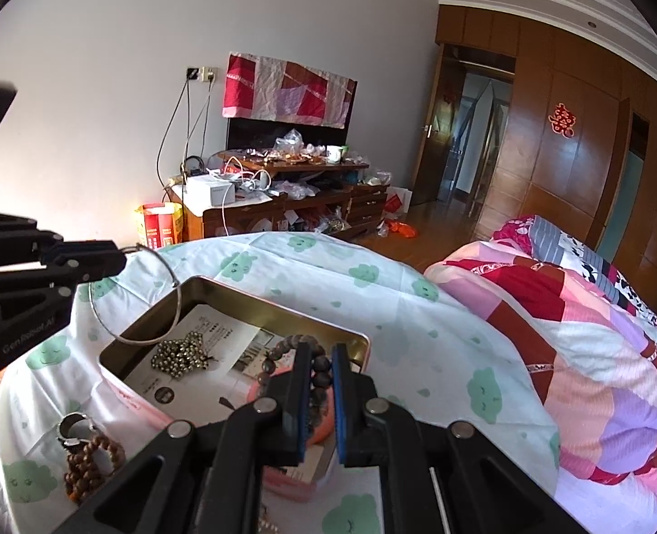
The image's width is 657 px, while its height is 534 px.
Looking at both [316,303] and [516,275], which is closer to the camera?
[316,303]

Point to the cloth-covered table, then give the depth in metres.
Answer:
[373, 298], 0.374 metres

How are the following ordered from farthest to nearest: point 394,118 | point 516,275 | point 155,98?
1. point 394,118
2. point 155,98
3. point 516,275

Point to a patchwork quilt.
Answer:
(578, 335)

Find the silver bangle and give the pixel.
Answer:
[145, 307]

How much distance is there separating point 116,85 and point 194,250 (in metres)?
1.250

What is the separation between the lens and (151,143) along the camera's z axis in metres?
1.122

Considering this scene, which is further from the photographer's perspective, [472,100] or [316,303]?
[472,100]

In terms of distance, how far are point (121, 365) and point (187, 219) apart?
3.955ft

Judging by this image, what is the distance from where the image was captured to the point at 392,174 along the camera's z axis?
9.056 ft

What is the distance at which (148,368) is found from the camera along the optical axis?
0.213 meters

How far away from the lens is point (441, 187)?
12.589ft

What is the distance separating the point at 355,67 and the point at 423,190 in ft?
6.388

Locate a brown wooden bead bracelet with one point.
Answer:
(90, 464)

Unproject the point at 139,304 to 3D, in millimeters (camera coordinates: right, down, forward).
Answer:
(-226, 43, 276)

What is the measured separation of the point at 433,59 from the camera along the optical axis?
7.771 feet

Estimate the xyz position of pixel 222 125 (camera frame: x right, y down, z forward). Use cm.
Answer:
(-58.5, -80.8, 134.8)

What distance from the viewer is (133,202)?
3.908ft

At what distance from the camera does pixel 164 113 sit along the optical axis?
3.569ft

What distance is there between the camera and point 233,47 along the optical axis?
44.47 inches

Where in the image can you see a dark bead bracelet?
(320,376)

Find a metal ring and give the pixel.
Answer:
(72, 428)

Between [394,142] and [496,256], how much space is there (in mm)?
2136
